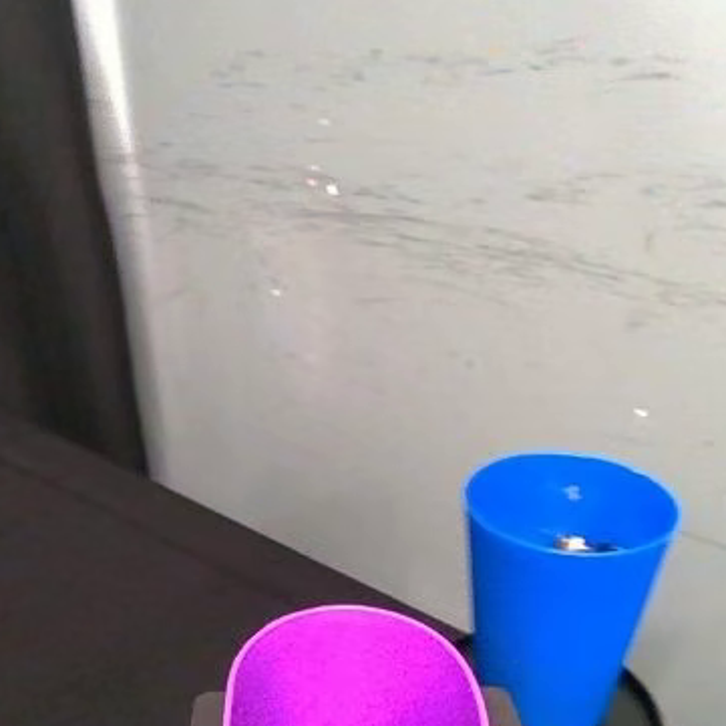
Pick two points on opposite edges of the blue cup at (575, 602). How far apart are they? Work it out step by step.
True size ≈ 5.2 cm
Edges: (468, 562), (637, 626)
Size in pixels = √((637 - 468)² + (626 - 562)²) = 181 px
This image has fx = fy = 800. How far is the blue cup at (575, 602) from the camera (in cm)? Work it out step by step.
Depth = focal length × true size / size in pixels = 800 × 5.2 / 181 = 23.0 cm
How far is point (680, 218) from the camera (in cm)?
53.3
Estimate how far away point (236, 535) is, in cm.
55.6
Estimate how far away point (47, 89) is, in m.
0.824
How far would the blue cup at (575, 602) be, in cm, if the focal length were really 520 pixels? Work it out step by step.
Depth = focal length × true size / size in pixels = 520 × 5.2 / 181 = 14.9 cm
